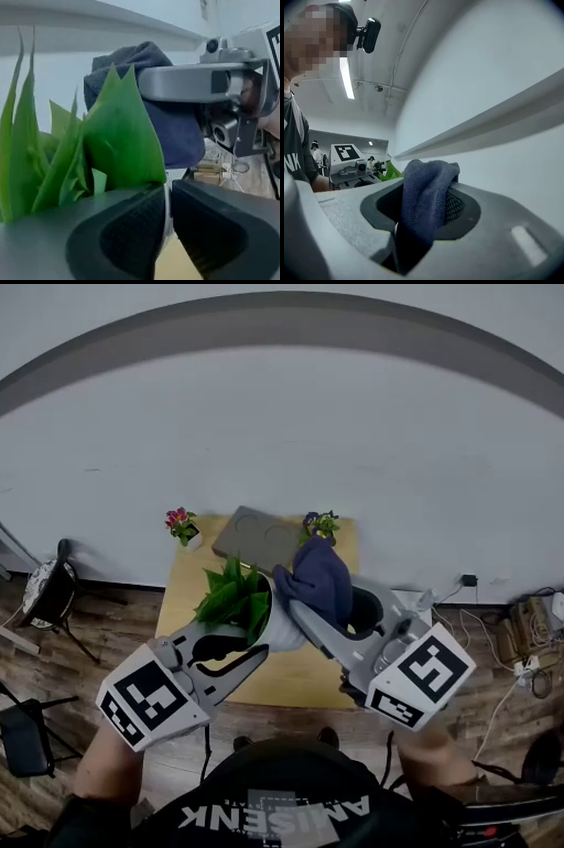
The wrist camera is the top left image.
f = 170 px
What's the depth of the cloth at (176,132) in this frame? Report lengths in cm.
Answer: 14.0
What's the depth of pixel (19,52) in this frame? Report lengths in cm.
Answer: 44.9
What's the depth of pixel (119,163) in this frame? Report lengths in cm.
Answer: 11.1
What's the depth of pixel (146,124) in this frame? Report lengths in cm.
Answer: 10.1
What's the depth of pixel (5,83) in this frame? Report lengths in cm.
Answer: 44.2
What's the depth of pixel (180,11) in this frame? Report lengths in cm.
Answer: 95.5
Depth-wise, pixel (175,28) or pixel (245,40): which comes first?
Answer: pixel (245,40)
Pixel (5,83) is how far from the cloth at (176,132)? Report lengths in cm.
Answer: 55.2
